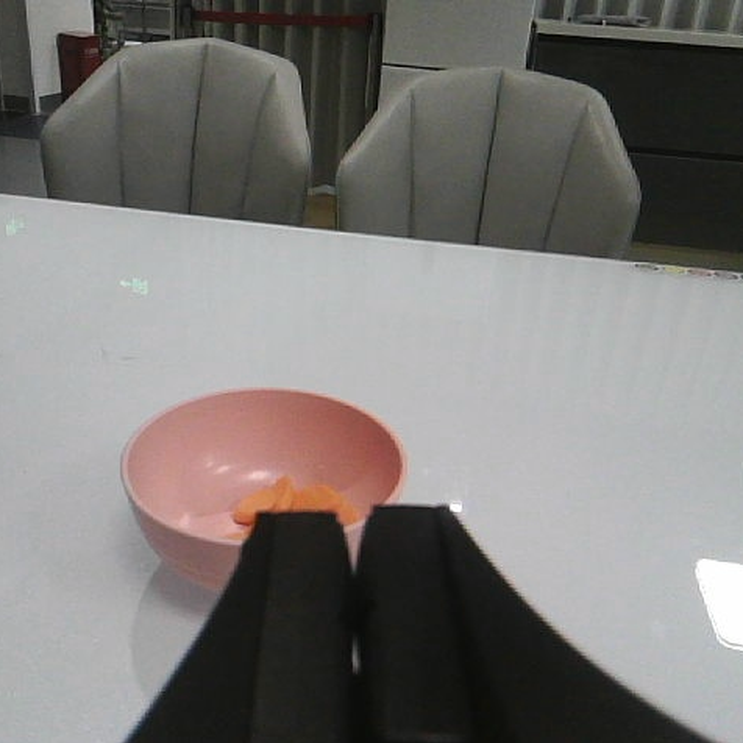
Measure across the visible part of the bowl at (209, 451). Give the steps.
Real span ≈ 13.9 cm
Edge pixels: (133, 511), (400, 445)
Span in pixels = √((400 - 133)² + (511 - 445)²) = 275 px
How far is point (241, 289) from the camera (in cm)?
73.8
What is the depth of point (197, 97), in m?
1.375
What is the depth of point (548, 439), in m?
0.513
